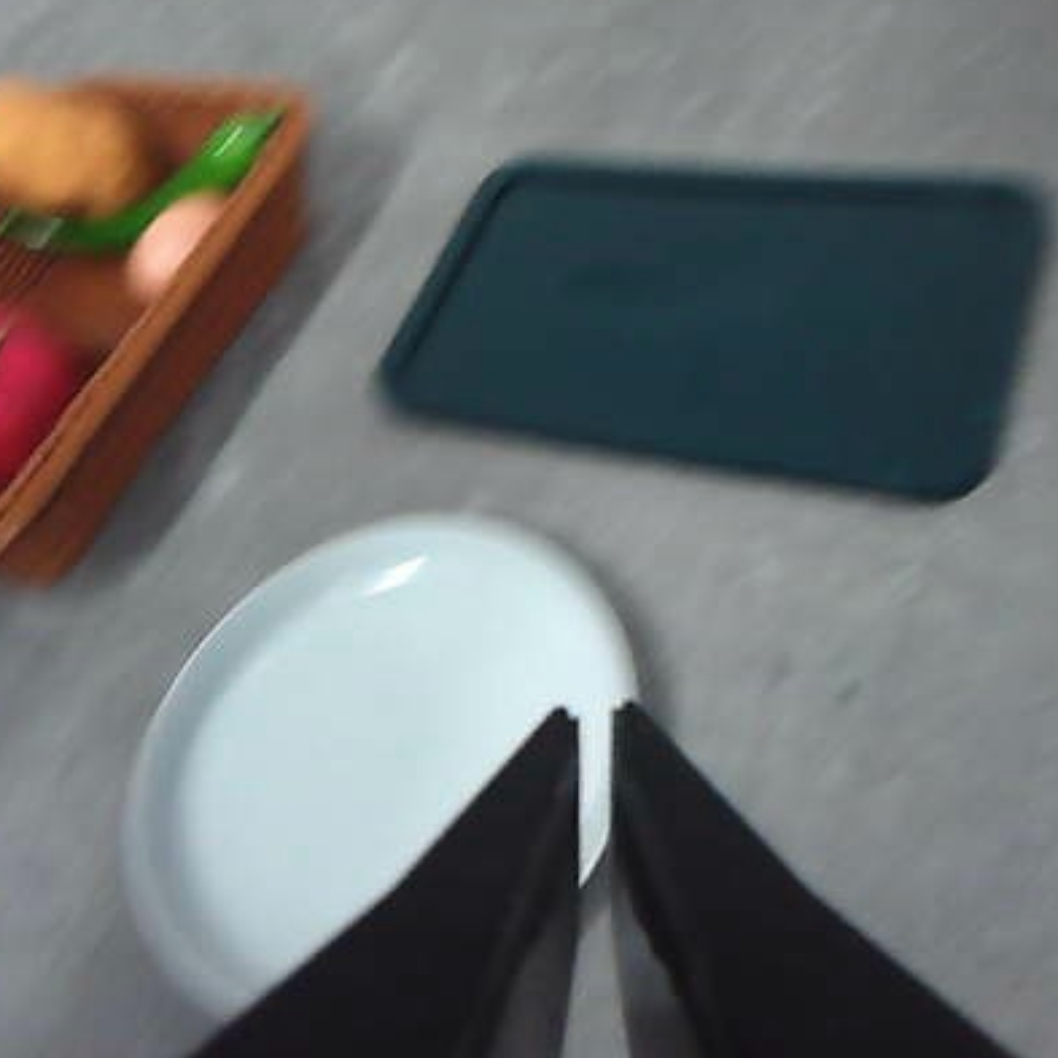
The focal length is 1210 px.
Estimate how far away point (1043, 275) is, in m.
0.47
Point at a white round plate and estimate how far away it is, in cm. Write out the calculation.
Pixel: (362, 693)
Endpoints: (126, 836), (626, 645)
Apparent size = √((626 - 126)² + (836 - 645)²) = 535 px
Actual size ≈ 18.9 cm
Depth = focal length · actual size / apparent size = 1210 · 18.9 / 535 = 42.7 cm
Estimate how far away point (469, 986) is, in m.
0.07
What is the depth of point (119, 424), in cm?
52.9
